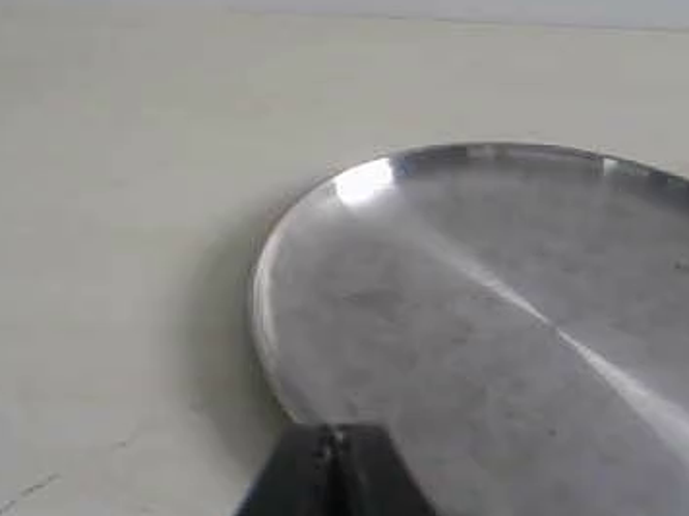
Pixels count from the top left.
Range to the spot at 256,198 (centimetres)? 48.3 centimeters, roughly.
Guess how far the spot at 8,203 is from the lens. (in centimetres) It's roughly 46.5 centimeters from the lens.
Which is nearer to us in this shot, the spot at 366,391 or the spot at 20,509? The spot at 20,509 is closer.
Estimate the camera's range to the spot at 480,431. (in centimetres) Its depth is about 35.7 centimeters.
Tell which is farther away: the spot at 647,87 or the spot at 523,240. The spot at 647,87 is deeper.
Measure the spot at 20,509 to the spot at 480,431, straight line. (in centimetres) They're about 16.5 centimeters apart.
